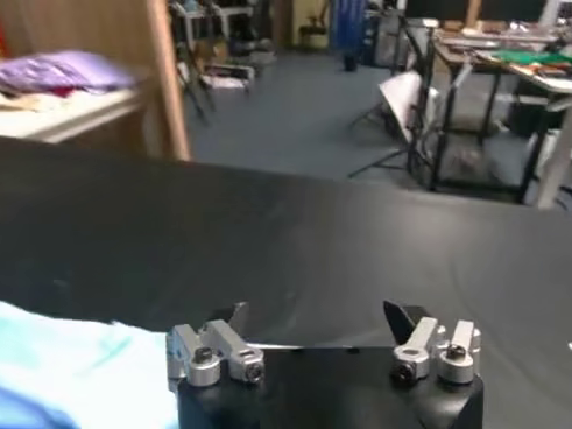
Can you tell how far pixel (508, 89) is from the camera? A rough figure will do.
About 133 in
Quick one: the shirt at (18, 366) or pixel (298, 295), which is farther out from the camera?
Pixel (298, 295)
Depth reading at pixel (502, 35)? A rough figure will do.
About 105 in
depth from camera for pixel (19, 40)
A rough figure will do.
About 55 in
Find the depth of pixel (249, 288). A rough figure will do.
About 15 in
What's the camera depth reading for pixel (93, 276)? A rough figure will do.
About 15 in
